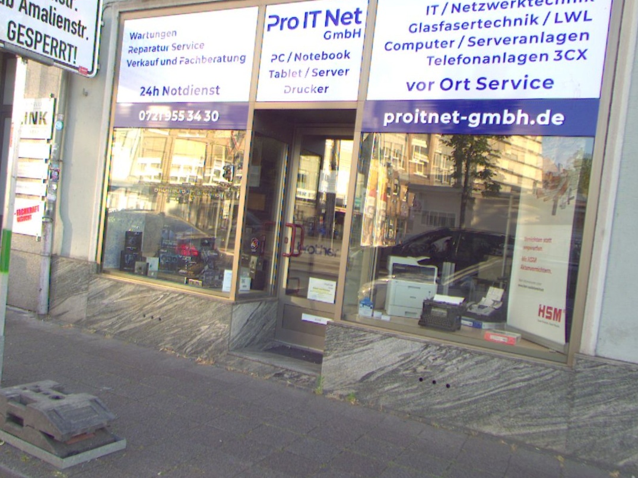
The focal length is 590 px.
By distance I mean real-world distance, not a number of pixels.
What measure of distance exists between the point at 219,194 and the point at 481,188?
10.1m

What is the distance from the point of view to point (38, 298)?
6.43 metres

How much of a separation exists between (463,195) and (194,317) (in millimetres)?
12540

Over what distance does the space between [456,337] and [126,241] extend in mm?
3821

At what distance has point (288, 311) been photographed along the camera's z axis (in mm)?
6037

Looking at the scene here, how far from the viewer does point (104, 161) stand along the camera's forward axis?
6145mm

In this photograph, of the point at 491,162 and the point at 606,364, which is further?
the point at 491,162

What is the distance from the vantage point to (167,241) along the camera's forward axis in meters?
6.75

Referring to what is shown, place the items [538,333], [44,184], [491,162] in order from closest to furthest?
[538,333], [44,184], [491,162]

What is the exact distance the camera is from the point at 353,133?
228 inches

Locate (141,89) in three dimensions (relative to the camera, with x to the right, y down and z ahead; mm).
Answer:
(-1846, -1493, 5967)

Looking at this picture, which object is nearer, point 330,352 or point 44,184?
point 330,352

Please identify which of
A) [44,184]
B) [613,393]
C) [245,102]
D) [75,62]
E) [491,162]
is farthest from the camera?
[491,162]

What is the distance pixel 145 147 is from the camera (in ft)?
21.7

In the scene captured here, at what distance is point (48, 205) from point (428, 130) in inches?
164

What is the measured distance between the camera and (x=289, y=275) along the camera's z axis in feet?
20.0

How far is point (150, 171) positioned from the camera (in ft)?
22.2

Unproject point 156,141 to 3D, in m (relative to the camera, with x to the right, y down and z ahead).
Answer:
(-2.06, -1.19, 7.26)

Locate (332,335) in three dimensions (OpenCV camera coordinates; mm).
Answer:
(105, 775, 4858)

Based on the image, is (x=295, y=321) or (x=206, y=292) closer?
(x=206, y=292)

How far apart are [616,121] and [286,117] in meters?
2.93

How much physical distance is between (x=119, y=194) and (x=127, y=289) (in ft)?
3.75

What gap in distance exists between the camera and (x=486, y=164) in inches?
489
